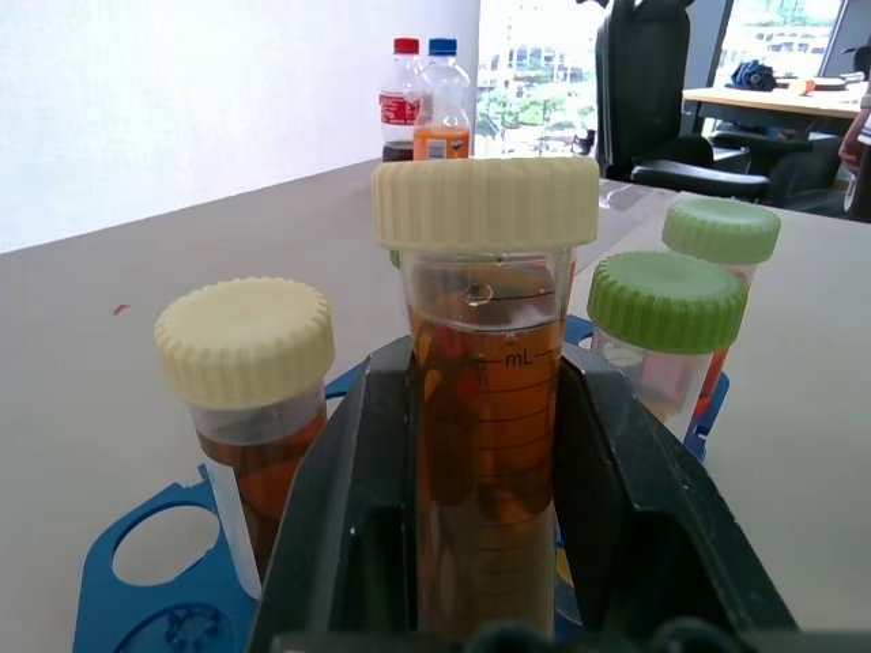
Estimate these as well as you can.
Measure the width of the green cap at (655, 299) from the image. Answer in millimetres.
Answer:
37
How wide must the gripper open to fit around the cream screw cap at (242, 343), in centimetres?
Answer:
4
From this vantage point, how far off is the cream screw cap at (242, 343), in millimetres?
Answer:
110
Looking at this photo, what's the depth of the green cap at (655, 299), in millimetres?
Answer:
132
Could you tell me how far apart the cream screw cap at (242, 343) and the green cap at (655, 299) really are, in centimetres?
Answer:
10
